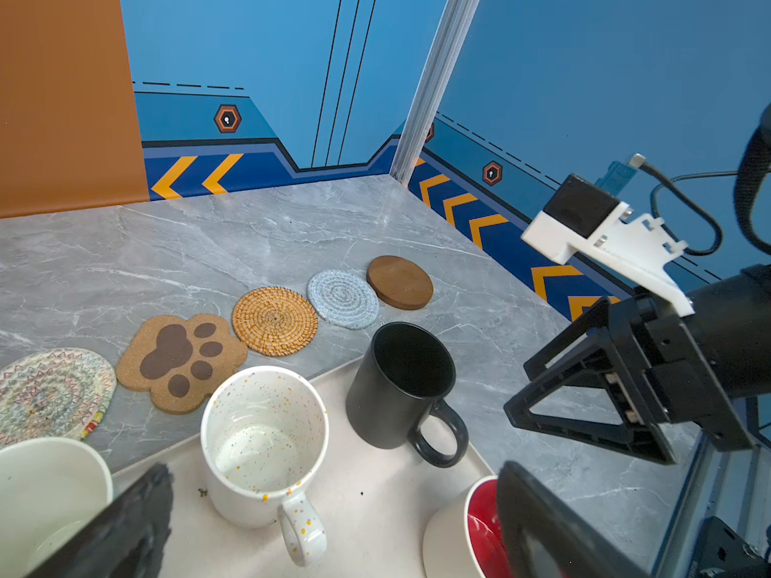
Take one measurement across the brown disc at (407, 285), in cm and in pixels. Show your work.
Actual size ≈ 10.9 cm
Opposite edges: (367, 270), (432, 295)
Apparent size = √((432 - 367)² + (295 - 270)²) = 70 px
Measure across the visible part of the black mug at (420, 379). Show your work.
Actual size ≈ 11.0 cm
Opposite edges: (399, 446), (434, 336)
Apparent size = √((434 - 399)² + (446 - 336)²) = 115 px
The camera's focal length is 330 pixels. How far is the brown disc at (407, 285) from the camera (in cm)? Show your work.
Depth = focal length · actual size / apparent size = 330 · 10.9 / 70 = 51.4 cm
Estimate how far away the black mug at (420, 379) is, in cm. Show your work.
Depth = focal length · actual size / apparent size = 330 · 11.0 / 115 = 31.6 cm
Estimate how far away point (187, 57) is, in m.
0.475
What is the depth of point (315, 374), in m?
0.392
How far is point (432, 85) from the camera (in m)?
0.736
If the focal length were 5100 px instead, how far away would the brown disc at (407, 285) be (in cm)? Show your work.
Depth = focal length · actual size / apparent size = 5100 · 10.9 / 70 = 794.1 cm
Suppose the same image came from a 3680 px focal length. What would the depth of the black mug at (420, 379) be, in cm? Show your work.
Depth = focal length · actual size / apparent size = 3680 · 11.0 / 115 = 352.0 cm
